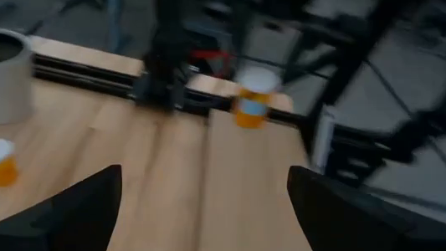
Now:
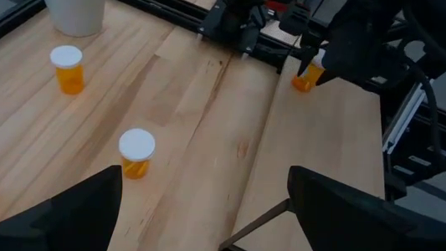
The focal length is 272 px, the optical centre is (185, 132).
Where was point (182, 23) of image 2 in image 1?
[114, 92]
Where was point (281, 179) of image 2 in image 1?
[228, 226]
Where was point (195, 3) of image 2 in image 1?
[124, 72]
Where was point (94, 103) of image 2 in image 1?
[31, 190]
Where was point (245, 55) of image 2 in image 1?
[177, 112]
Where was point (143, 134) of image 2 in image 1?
hidden
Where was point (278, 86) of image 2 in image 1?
[210, 136]
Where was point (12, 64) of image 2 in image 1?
out of view
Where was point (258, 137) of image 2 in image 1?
[202, 188]
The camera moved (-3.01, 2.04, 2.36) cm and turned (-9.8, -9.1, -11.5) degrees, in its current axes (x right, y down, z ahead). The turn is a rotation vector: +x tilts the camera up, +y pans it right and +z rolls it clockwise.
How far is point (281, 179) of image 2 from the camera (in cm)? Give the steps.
In image 1: (228, 226)
Lens distortion: small
With the camera's turn undone = (228, 226) rotated by (9.8, 9.1, 11.5) degrees = (255, 190)
Parallax in x = 255 - 281 = -26 px
Pixels from centre = 255 - 185 = 70 px
Depth = (focal length * move right - pixels from centre * move ahead) / parallax = (272 * (-3.01) - 70 * 2.36) / (-26) = (-818.72 - 165.2) / (-26) = -983.92 / (-26) = 37.8 cm
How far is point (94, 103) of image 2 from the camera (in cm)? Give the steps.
In image 1: (31, 190)
Lens distortion: small
With the camera's turn undone = (31, 190) rotated by (9.8, 9.1, 11.5) degrees = (82, 116)
Parallax in y = 116 - 103 = 13 px
Pixels from centre = 116 - 132 = -16 px
Depth = (focal length * move down - pixels from centre * move ahead) / parallax = (272 * 2.04 - (-16) * 2.36) / 13 = (554.88 - (-37.76)) / 13 = 592.64 / 13 = 45.6 cm
